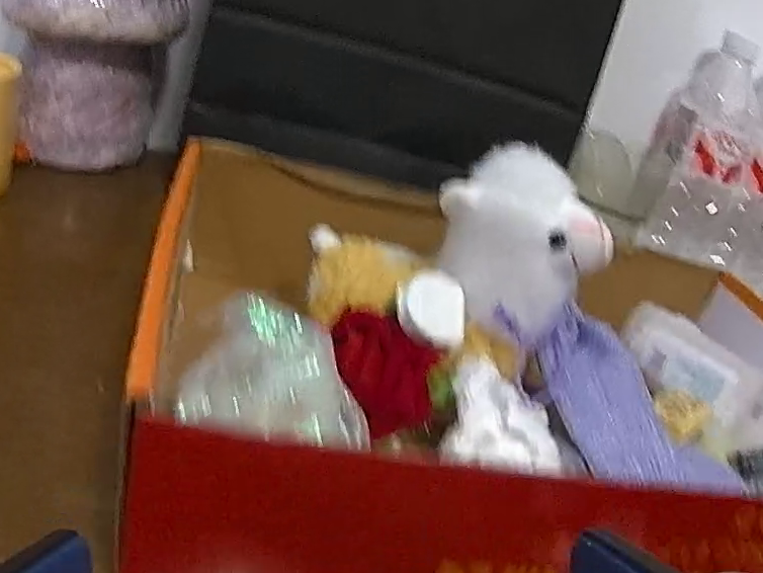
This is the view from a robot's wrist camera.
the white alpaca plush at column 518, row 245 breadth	5.7 centimetres
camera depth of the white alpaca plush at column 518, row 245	27.7 centimetres
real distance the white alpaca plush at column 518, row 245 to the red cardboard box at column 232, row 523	15.5 centimetres
